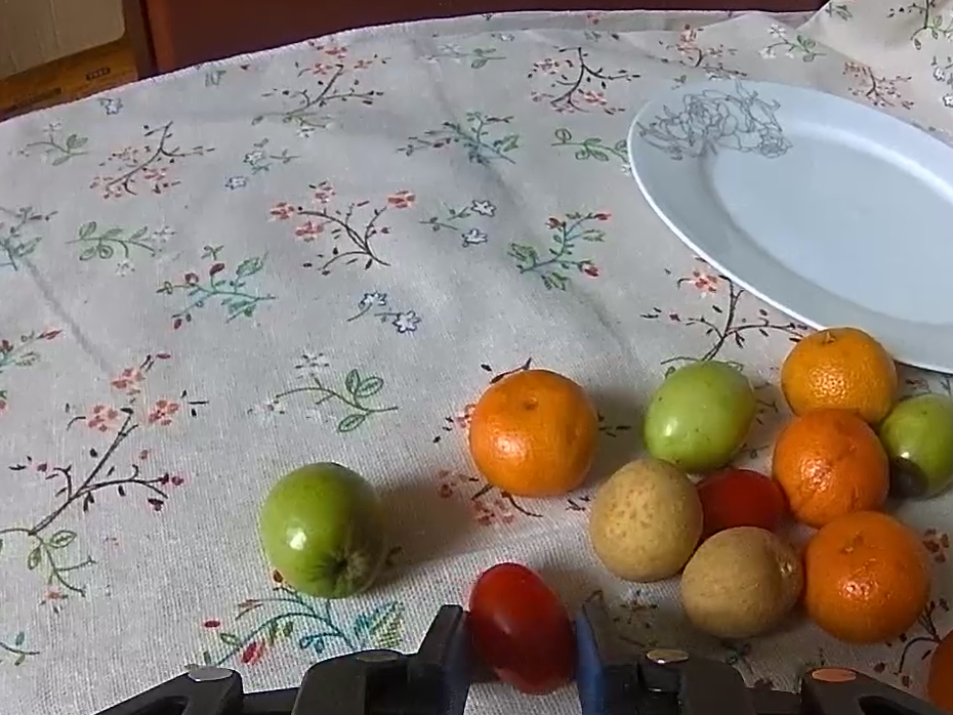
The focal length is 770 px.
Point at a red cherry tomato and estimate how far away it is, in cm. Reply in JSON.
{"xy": [519, 626], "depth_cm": 15.4}
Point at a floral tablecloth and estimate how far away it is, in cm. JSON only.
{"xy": [169, 304], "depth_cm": 23.1}
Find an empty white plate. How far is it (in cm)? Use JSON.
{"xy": [938, 326], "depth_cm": 24.6}
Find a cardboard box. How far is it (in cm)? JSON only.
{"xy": [36, 30], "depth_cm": 36.2}
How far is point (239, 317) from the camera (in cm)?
23.0
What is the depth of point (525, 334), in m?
0.232
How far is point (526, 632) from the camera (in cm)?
15.4
